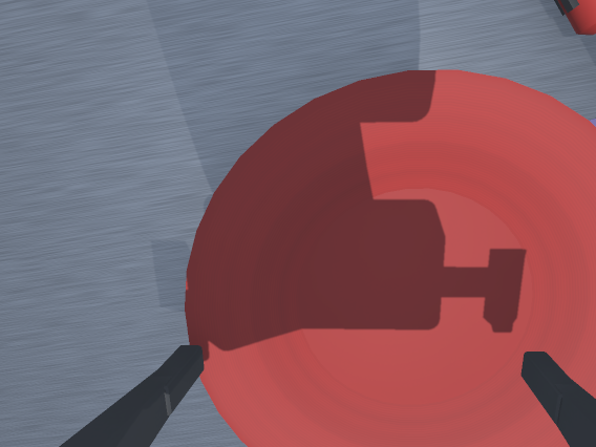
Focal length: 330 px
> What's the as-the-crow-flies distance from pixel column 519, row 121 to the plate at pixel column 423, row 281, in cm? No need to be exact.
6 centimeters
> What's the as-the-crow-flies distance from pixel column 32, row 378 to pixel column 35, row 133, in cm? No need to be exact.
10 centimeters
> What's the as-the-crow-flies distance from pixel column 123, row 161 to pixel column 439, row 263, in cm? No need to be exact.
12 centimeters
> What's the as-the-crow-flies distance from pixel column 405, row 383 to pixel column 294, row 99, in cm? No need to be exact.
12 centimeters
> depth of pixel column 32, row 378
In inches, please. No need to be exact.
6 inches
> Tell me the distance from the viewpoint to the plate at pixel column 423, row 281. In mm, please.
117 millimeters
